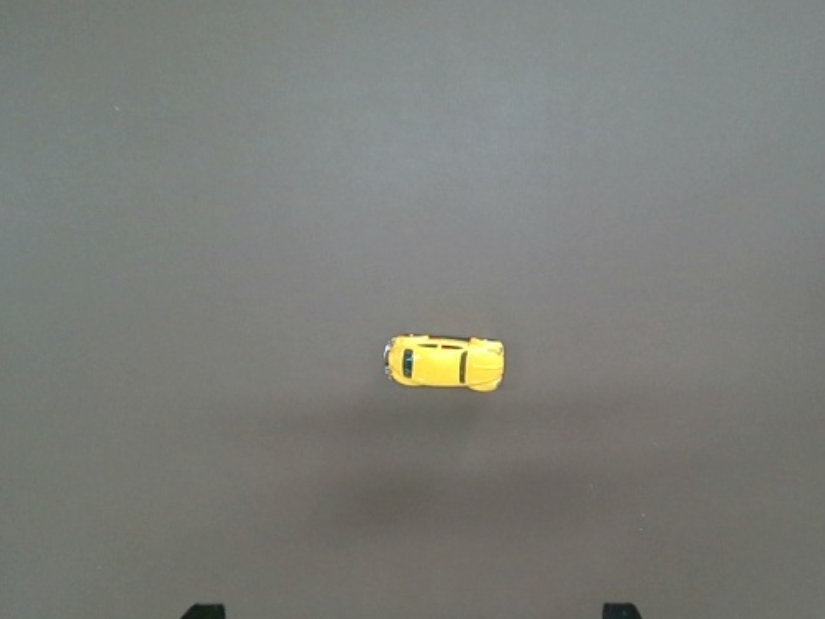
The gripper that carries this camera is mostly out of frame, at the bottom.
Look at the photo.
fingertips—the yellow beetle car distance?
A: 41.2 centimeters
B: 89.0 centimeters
A
